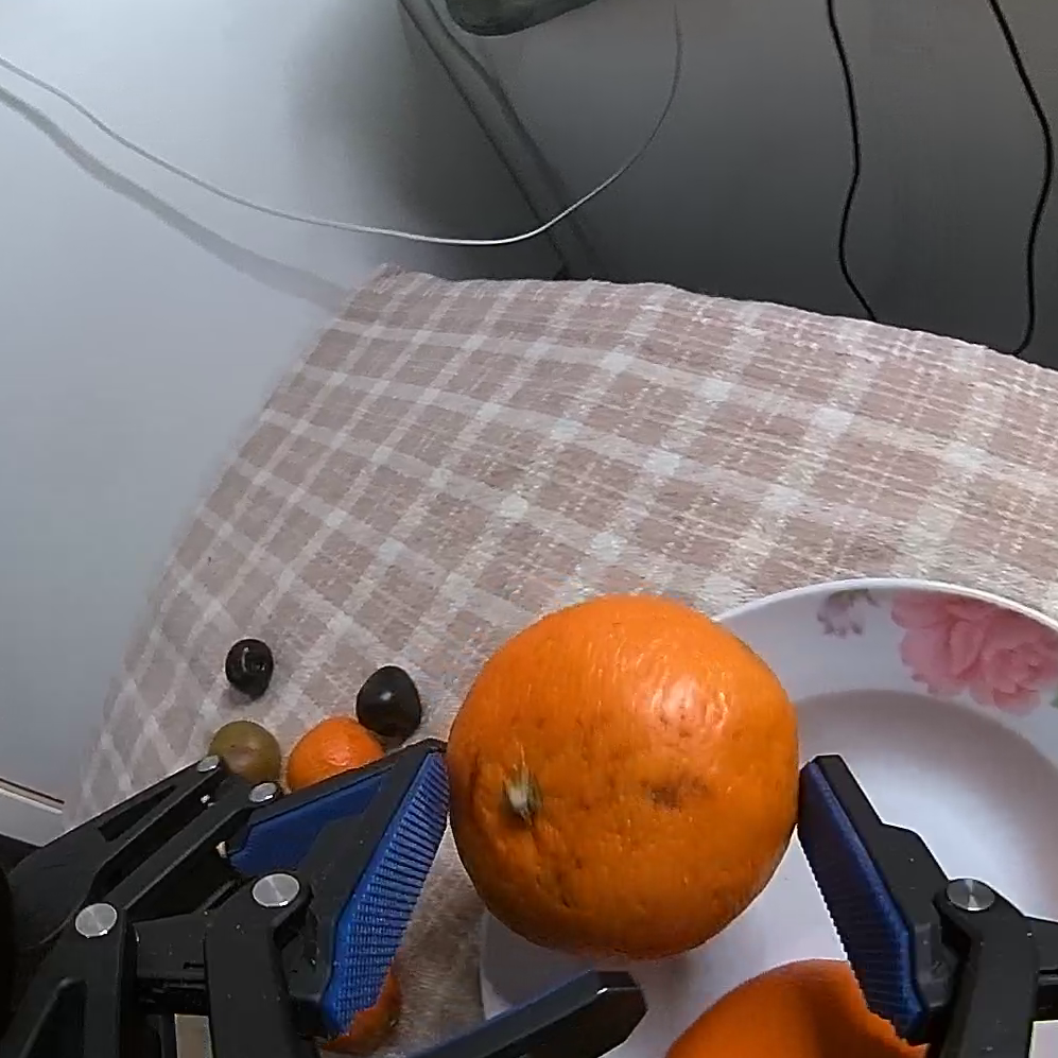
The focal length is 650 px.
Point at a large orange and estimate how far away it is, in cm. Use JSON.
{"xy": [625, 746], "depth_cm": 9.8}
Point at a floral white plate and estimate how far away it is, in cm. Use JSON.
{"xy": [985, 727], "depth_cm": 13.9}
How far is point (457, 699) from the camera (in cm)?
22.4
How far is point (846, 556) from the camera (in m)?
0.193
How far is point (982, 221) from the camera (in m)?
0.263
